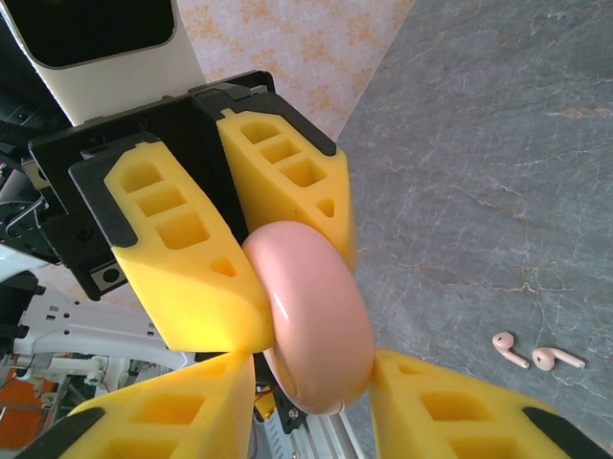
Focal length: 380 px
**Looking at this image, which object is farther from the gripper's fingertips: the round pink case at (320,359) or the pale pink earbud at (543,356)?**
pale pink earbud

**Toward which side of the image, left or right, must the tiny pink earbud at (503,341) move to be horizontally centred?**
left

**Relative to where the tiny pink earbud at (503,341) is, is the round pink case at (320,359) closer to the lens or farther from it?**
closer

